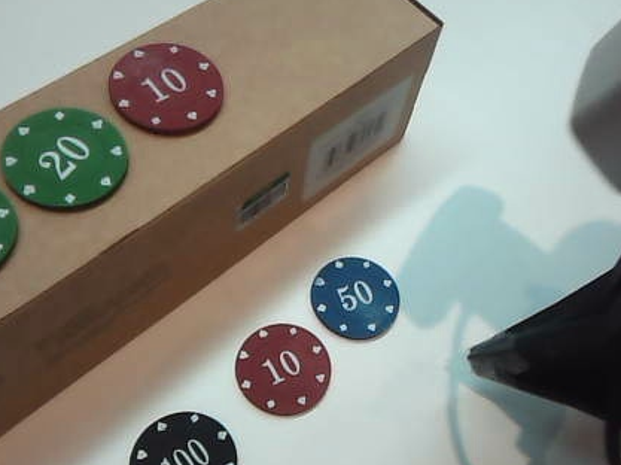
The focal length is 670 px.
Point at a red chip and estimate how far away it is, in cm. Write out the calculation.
Location: (164, 84)
Edges: (109, 88), (222, 88)
Size in pixels = 222 - 109 = 113 px
Actual size ~ 3.8 cm
Distance from the camera = focal length * actual size / size in pixels = 670 * 3.8 / 113 = 22.5 cm
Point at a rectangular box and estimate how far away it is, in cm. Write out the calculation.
Location: (320, 46)
Edges: (8, 107), (161, 315)
Size in pixels = sqrt((161 - 8)**2 + (315 - 107)**2) = 258 px
Actual size ~ 8.9 cm
Distance from the camera = focal length * actual size / size in pixels = 670 * 8.9 / 258 = 23.1 cm
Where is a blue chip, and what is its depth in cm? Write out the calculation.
Location: (353, 295)
Edges: (316, 278), (395, 318)
Size in pixels = sqrt((395 - 316)**2 + (318 - 278)**2) = 89 px
Actual size ~ 3.8 cm
Distance from the camera = focal length * actual size / size in pixels = 670 * 3.8 / 89 = 28.6 cm
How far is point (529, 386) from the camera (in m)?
0.253
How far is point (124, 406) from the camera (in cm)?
25.5
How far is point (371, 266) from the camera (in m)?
0.296
